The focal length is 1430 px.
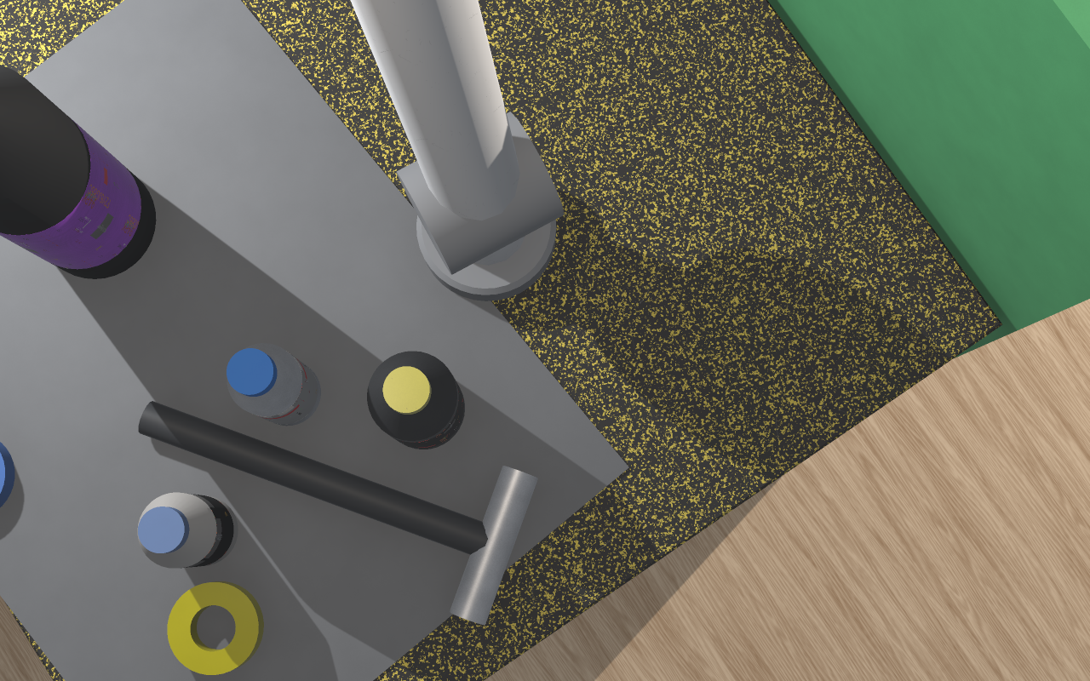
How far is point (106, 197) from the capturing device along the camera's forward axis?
95.2cm

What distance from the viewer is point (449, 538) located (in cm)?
101.3

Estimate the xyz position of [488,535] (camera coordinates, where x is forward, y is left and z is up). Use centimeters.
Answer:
(101.1, 4.0, -13.7)

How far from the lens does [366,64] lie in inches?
42.77

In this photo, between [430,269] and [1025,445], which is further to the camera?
[1025,445]

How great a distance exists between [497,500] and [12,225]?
37.2 cm

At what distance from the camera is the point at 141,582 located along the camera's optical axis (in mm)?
1032

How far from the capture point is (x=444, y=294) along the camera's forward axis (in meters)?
1.060

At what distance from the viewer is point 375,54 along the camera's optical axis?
0.722 meters

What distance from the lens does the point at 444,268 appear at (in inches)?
40.45

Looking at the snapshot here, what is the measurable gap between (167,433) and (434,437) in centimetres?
20.3

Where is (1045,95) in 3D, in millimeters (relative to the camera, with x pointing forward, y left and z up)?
(820, -286, 140)

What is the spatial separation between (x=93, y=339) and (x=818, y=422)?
0.536m

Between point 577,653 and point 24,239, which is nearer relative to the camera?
point 24,239

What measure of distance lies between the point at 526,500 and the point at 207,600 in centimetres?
23.6

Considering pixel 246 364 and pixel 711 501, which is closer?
pixel 246 364

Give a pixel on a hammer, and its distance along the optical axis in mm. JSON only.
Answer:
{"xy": [369, 499], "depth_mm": 1014}

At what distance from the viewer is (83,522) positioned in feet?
3.404
